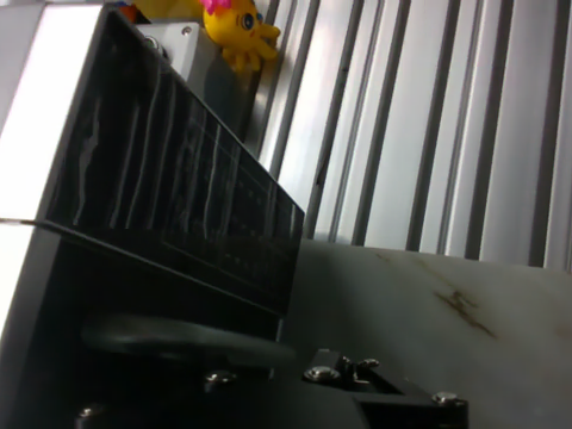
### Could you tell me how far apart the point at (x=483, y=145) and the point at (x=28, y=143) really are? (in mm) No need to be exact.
325 millimeters.

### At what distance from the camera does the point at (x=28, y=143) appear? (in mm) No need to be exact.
168 millimeters.

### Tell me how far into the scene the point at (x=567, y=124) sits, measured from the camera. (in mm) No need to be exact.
385 millimeters.

